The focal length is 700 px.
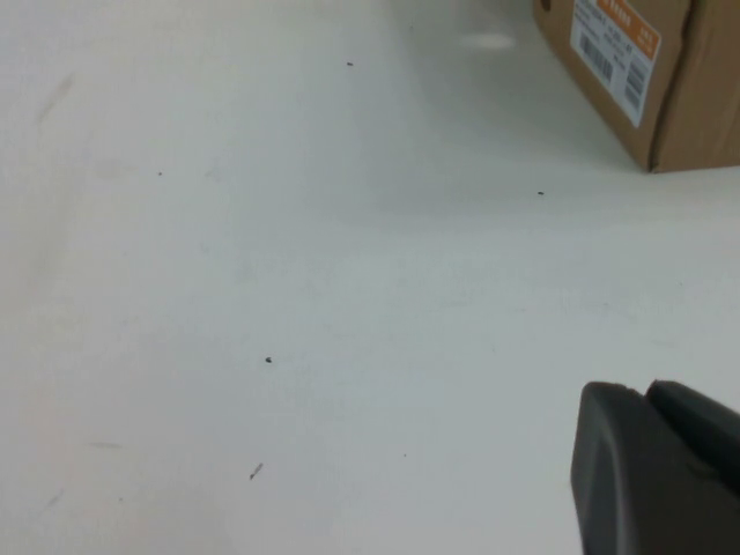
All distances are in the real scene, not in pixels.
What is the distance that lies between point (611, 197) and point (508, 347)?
0.12 meters

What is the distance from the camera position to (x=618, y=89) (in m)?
0.39

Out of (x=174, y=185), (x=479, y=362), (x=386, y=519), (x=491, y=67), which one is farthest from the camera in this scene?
(x=491, y=67)

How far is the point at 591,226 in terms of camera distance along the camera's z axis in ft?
1.12

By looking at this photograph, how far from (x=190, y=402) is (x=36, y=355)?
7.4 cm

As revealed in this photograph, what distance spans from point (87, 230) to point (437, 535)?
9.15 inches

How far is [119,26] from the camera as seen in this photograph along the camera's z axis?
0.53 metres

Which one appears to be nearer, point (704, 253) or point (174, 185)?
point (704, 253)

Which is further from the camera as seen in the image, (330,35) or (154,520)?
(330,35)

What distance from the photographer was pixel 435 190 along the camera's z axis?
37.0 cm

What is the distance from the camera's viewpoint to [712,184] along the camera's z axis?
36.4cm

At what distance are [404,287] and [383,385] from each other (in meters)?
0.06

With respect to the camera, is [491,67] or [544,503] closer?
[544,503]

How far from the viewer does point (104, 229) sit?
353 mm

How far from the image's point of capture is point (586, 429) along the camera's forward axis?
108 mm

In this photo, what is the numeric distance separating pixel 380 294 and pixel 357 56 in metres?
0.24

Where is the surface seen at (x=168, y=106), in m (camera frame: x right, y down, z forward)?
(-0.124, -0.117, 0.443)

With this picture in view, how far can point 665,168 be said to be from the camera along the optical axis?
0.37 meters

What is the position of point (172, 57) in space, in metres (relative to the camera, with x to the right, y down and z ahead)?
(-0.135, -0.165, 0.494)

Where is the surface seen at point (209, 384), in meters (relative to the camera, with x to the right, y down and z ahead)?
(-0.062, 0.036, 0.279)

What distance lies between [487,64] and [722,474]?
427mm

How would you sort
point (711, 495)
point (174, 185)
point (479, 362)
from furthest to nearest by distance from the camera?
point (174, 185)
point (479, 362)
point (711, 495)

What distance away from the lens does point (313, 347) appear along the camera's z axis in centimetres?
29.1
